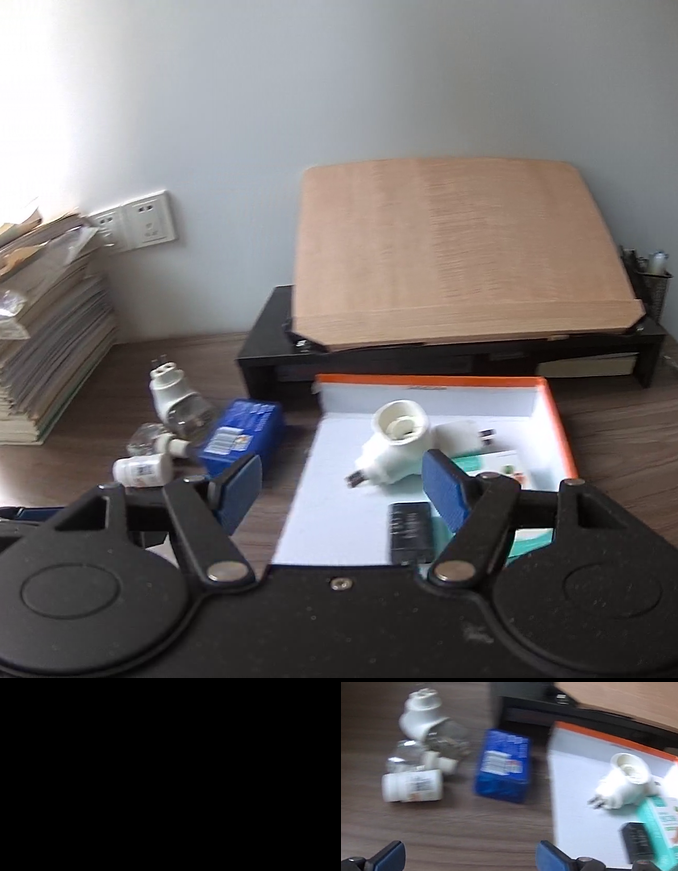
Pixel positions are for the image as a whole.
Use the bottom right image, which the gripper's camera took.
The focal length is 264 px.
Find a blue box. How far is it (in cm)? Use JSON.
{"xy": [502, 766], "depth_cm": 29.3}
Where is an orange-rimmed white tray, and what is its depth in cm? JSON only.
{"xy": [571, 812], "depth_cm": 29.8}
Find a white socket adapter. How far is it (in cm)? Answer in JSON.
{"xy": [622, 784], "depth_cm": 27.6}
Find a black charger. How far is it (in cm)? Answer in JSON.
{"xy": [636, 842], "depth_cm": 25.0}
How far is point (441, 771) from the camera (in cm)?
29.8
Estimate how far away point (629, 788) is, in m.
0.273
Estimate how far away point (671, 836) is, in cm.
24.5
